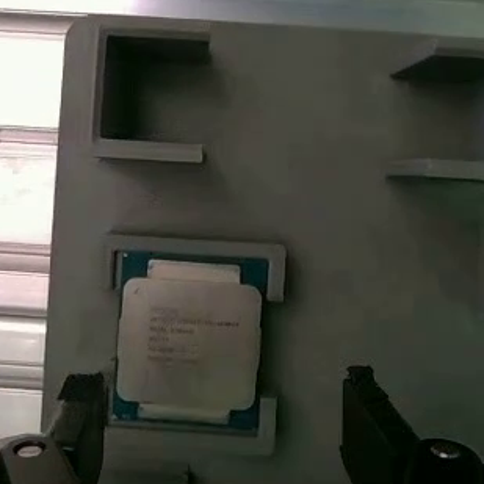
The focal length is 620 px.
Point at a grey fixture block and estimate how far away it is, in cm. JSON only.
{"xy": [478, 97], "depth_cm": 19.8}
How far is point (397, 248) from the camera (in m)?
0.205
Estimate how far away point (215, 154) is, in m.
0.205
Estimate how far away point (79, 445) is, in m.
0.113
